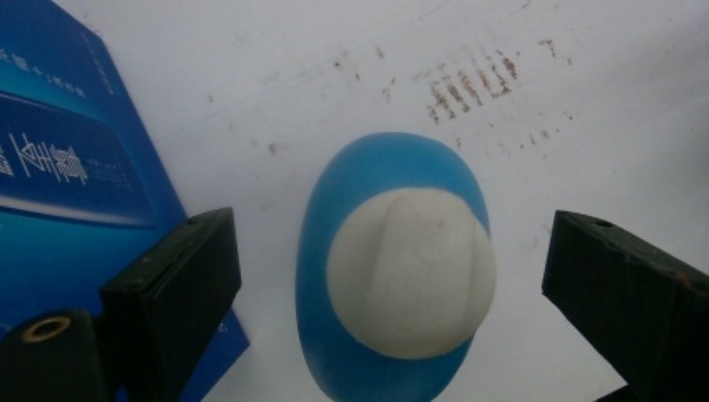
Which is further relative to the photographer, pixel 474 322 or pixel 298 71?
pixel 298 71

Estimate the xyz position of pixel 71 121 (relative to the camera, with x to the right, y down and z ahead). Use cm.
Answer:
(-14.0, -4.0, 17.8)

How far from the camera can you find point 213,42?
0.861 feet

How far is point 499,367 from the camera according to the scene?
25.5 cm

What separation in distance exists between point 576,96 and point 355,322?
0.893 feet

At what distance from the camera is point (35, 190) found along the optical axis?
0.138 metres

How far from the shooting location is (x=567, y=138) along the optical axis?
0.261 meters

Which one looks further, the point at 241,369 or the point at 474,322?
the point at 241,369

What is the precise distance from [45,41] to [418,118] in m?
0.222

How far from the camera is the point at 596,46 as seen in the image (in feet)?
0.864

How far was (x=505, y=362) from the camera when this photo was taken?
25.5 cm

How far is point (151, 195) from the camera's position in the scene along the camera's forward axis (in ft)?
0.728

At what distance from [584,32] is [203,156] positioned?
29.1 centimetres

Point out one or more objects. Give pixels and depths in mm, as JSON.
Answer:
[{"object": "white cap", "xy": [410, 283], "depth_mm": 60}, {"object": "blue box", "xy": [76, 183], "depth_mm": 161}]

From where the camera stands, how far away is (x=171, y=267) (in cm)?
7.0

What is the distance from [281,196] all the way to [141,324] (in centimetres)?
19.9

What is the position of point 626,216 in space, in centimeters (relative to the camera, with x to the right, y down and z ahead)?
(19.6, 1.1, 26.1)

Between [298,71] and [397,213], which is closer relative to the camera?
[397,213]
